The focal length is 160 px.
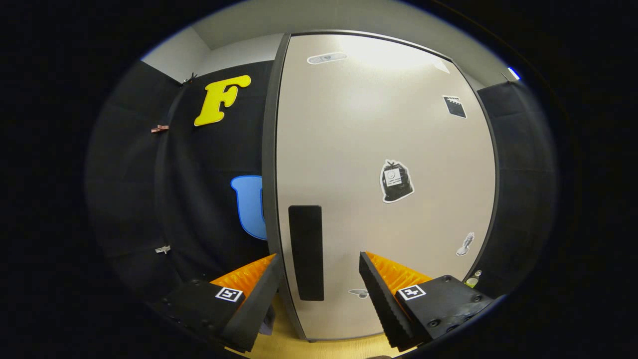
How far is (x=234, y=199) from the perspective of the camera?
0.549 m

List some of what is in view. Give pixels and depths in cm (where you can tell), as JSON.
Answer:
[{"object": "cabinet", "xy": [384, 149]}, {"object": "handle", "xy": [306, 252]}, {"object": "black cloth wall", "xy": [209, 164], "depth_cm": 53.6}, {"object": "wooden floor", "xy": [319, 344]}]

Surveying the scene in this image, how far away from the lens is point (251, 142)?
0.556m

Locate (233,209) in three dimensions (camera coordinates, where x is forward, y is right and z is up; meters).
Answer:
(0.550, -0.341, -0.103)

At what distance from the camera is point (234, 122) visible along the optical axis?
54.5 centimetres

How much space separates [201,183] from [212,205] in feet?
0.378

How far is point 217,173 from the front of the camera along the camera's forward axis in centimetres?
54.2

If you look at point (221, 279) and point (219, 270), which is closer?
point (221, 279)

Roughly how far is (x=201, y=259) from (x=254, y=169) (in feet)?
1.790

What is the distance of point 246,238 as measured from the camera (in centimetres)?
55.7

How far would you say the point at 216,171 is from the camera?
54.1 centimetres

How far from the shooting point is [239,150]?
0.551 meters

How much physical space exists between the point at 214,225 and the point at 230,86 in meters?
0.720

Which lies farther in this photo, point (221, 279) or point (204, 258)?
point (204, 258)

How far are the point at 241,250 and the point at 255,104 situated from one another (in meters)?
0.683

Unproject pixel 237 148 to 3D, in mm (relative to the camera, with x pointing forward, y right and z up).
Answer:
(550, -330, 165)

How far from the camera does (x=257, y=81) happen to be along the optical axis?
545mm
